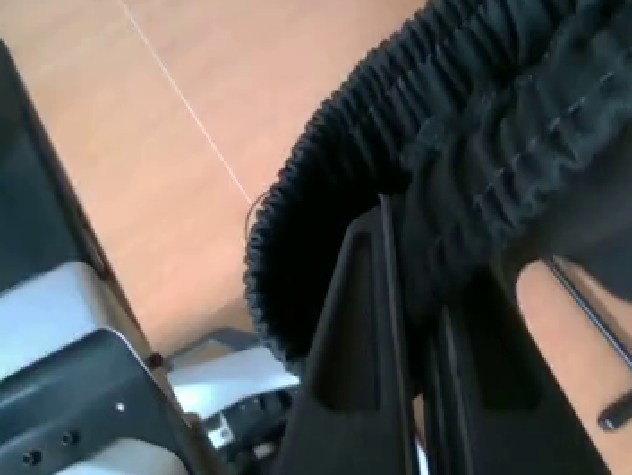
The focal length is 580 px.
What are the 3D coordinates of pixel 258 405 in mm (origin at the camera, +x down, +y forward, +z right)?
(295, 1027, -96)

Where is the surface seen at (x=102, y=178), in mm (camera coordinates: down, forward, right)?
(-143, 1470, -511)

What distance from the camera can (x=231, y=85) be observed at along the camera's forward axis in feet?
4.918

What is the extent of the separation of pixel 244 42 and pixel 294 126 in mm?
289

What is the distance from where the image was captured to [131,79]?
1545 millimetres

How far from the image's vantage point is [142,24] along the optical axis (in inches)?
62.73

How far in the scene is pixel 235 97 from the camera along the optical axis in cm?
148.6

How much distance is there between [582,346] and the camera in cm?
117.0

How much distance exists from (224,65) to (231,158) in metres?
0.261

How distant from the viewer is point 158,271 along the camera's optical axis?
137.6 centimetres

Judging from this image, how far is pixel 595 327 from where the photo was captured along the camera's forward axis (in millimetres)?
1175

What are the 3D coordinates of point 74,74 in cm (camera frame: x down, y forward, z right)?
(-42.1, 157.4, -61.8)

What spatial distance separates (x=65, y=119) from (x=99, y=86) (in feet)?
0.387

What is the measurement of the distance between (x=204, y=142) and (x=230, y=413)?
2.295 ft

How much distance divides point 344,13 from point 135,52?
0.553 meters

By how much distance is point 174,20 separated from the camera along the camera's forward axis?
1.584 metres

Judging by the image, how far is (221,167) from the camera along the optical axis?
4.707ft
